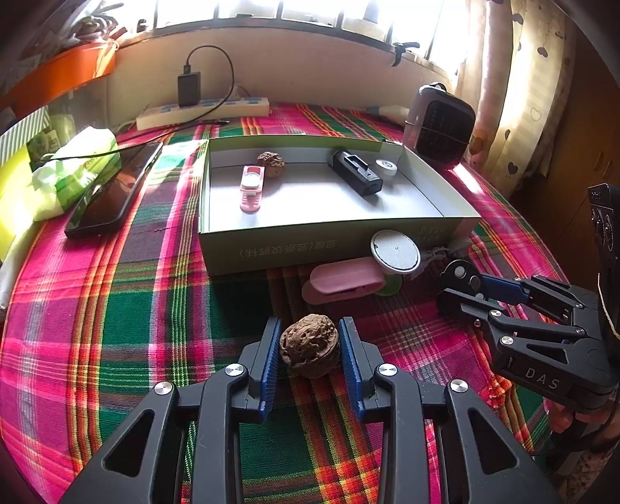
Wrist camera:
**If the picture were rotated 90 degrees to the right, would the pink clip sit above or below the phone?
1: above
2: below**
2

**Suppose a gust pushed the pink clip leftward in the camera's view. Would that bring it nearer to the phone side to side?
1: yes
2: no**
1

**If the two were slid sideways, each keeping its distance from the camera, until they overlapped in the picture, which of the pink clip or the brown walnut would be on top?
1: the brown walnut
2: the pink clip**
1

